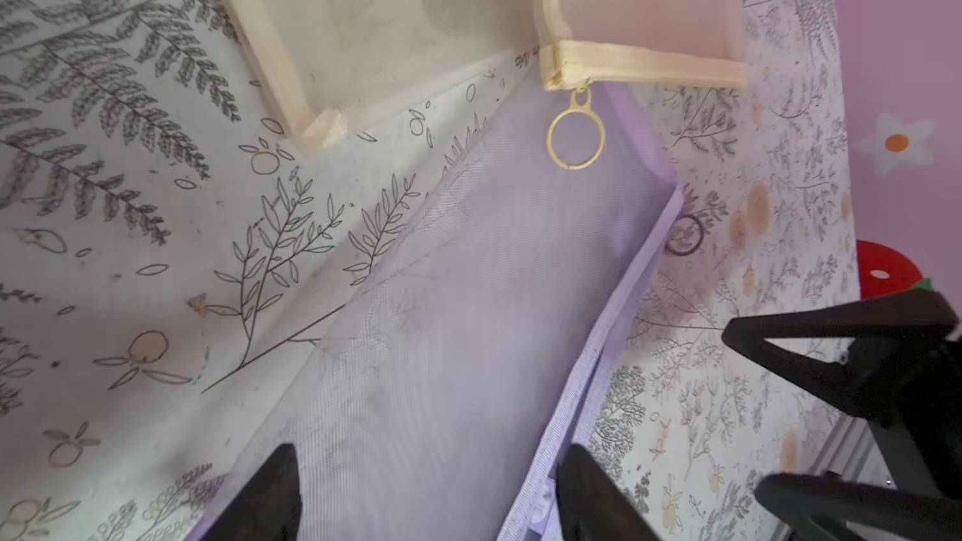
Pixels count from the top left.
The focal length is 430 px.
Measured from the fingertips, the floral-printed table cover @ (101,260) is 0.095 m away.
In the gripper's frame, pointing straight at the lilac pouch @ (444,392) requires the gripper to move down.
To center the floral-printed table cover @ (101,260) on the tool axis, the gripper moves 0.085 m left and 0.029 m up.
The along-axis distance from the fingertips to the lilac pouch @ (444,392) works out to 0.057 m.
